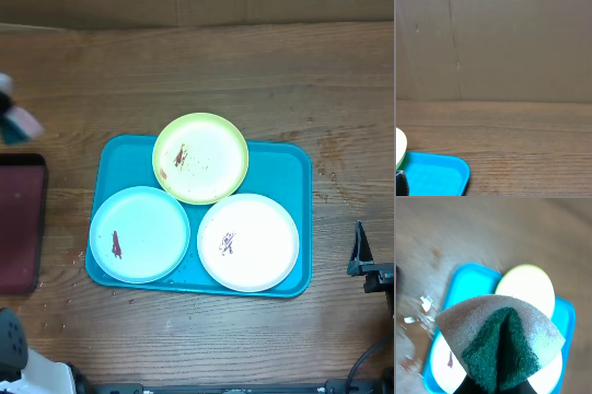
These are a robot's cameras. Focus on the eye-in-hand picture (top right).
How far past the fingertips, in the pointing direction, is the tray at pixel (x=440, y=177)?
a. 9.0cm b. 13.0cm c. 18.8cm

c

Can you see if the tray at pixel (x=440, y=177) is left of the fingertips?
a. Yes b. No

a

